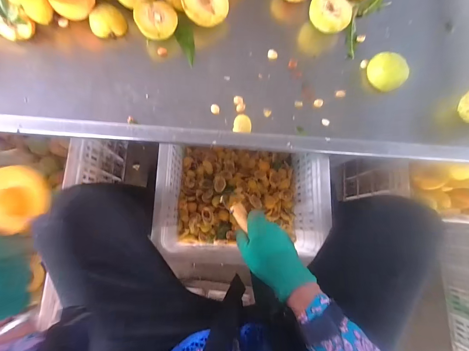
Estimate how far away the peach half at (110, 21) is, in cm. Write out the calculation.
Opposite edges: (88, 21), (126, 21)
Actual size ~ 6.3 cm
Apparent size = 126 - 88 = 38 px
Focal length ~ 250 px
Distance = focal length * actual size / apparent size = 250 * 6.3 / 38 = 41.4 cm
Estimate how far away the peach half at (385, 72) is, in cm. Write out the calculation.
Opposite edges: (366, 72), (409, 72)
Actual size ~ 7.4 cm
Apparent size = 409 - 366 = 43 px
Distance = focal length * actual size / apparent size = 250 * 7.4 / 43 = 43.0 cm
